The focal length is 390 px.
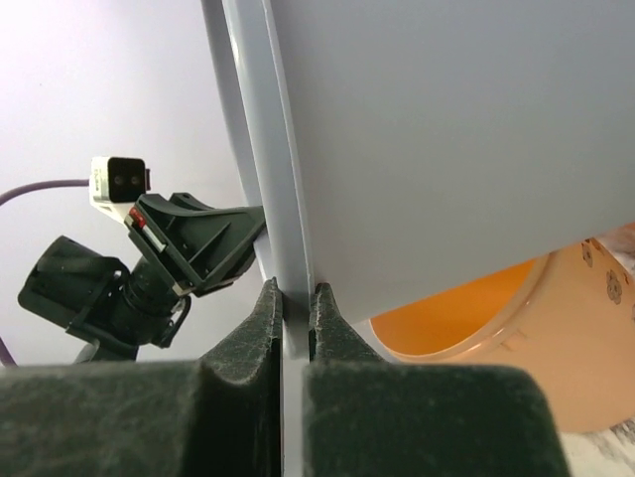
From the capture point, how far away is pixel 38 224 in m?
0.604

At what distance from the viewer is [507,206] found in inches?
6.30

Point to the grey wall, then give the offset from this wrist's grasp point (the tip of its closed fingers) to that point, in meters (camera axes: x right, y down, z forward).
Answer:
(446,130), offset (0.049, -0.057, -0.016)

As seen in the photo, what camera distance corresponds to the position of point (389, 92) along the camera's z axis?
0.120 metres

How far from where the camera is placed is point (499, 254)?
17.4 centimetres

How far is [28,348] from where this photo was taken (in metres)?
0.648

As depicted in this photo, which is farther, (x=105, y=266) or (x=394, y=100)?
(x=105, y=266)

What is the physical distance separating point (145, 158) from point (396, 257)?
21.84 inches

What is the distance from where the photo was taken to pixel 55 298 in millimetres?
348

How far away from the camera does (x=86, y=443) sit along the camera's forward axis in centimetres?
3.0

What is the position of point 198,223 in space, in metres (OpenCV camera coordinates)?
(-0.102, -0.015, 0.326)

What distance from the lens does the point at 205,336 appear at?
2.241ft

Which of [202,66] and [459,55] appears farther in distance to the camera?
[202,66]

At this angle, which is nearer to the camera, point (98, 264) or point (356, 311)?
point (356, 311)

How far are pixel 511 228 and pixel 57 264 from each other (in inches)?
14.32

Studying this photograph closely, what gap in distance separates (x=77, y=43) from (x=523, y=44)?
625 mm

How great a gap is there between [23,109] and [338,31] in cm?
63.5

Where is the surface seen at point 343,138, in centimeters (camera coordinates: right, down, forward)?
(0.7, -3.2, 12.1)
